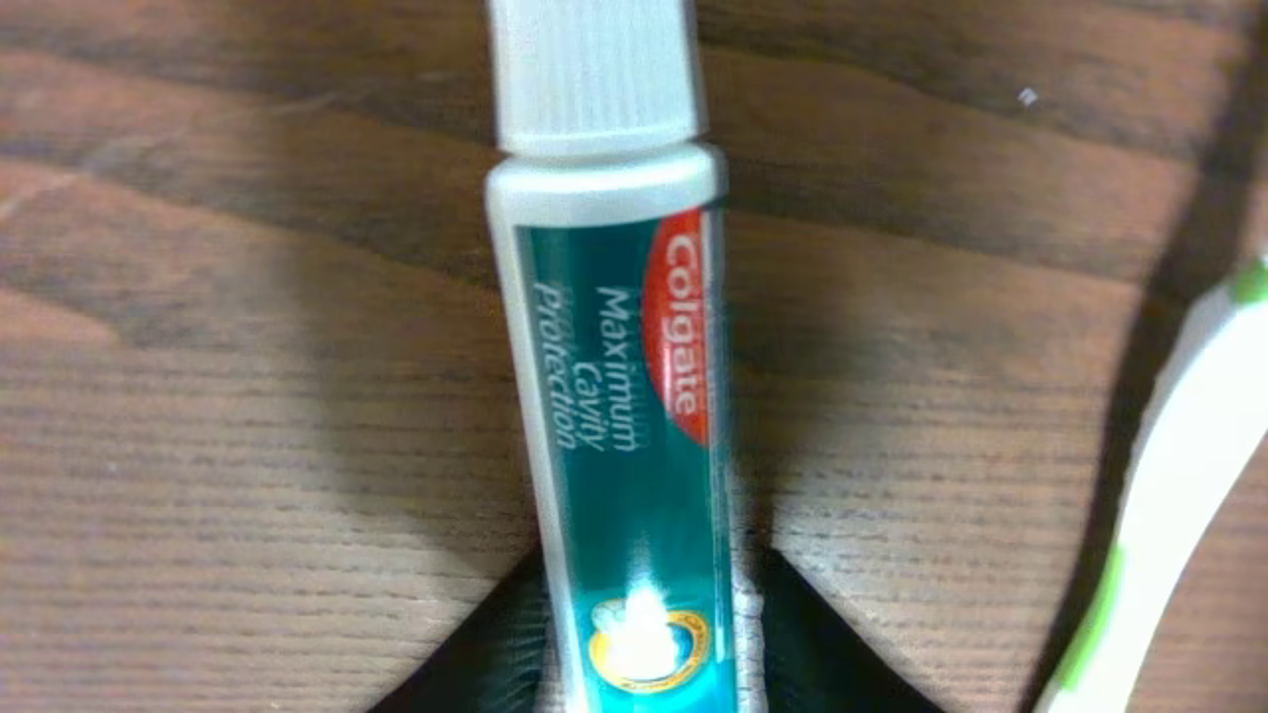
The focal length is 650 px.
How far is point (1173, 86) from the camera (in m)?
0.072
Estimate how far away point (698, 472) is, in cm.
7.1
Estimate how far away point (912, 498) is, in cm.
9.3
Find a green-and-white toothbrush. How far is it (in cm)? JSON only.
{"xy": [1203, 426], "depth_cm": 8.0}
